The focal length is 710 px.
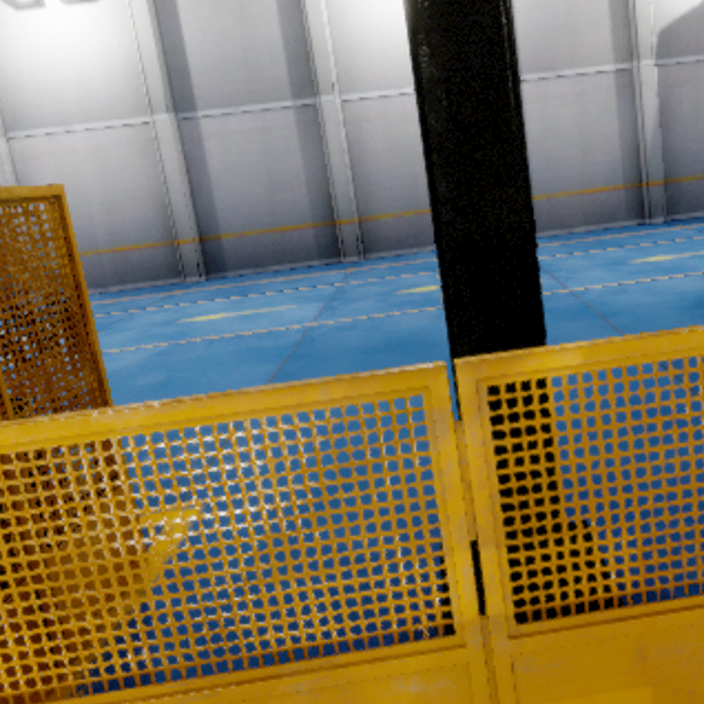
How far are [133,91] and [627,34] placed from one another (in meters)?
12.2

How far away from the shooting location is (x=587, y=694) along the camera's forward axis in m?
2.46

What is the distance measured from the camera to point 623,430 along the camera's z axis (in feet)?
16.8

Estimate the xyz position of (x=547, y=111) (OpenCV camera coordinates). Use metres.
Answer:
(5.01, -6.15, 17.02)

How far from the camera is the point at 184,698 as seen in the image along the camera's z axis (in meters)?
2.56

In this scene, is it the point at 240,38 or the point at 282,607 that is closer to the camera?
the point at 282,607

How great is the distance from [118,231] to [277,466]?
14.7 metres

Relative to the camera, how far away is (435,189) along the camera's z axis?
299 centimetres

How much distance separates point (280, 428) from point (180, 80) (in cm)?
1740

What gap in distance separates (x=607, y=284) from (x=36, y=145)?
47.9ft

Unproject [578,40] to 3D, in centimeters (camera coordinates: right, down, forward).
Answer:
(569, -784, 1650)

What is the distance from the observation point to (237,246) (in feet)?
61.5

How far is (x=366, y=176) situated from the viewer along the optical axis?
706 inches

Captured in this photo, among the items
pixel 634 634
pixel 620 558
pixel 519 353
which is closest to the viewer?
pixel 519 353

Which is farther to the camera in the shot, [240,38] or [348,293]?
[240,38]

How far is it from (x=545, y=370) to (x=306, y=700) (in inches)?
54.3

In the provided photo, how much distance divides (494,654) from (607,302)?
7.72 metres

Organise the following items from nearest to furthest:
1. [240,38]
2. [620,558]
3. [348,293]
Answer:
[620,558] < [348,293] < [240,38]

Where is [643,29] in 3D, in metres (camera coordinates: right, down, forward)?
(7.22, -8.05, 16.03)

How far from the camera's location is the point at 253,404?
7.48ft

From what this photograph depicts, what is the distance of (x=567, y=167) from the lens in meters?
17.3

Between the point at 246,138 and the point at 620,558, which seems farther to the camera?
the point at 246,138

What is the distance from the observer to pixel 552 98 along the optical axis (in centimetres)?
1693
